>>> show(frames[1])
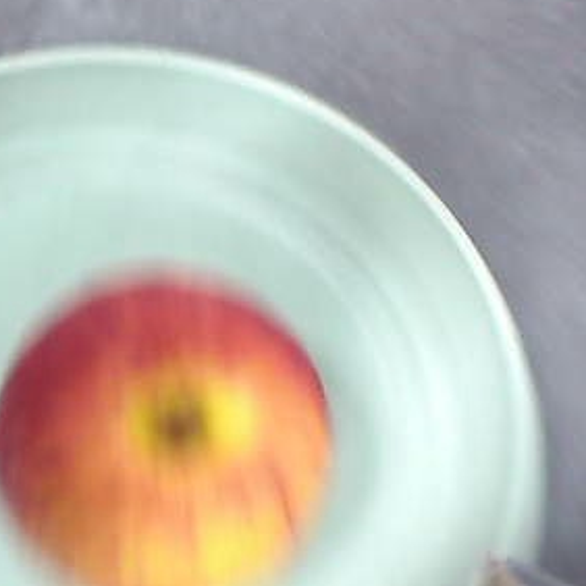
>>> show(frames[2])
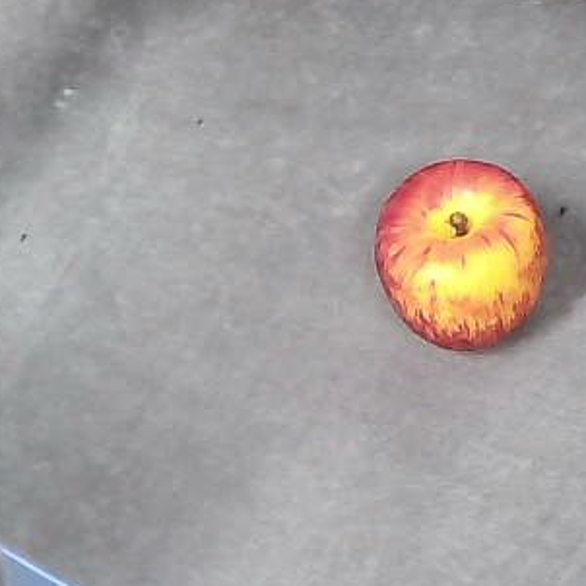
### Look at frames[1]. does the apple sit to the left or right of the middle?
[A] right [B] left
[B] left

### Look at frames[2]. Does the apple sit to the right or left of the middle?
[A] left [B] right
[B] right

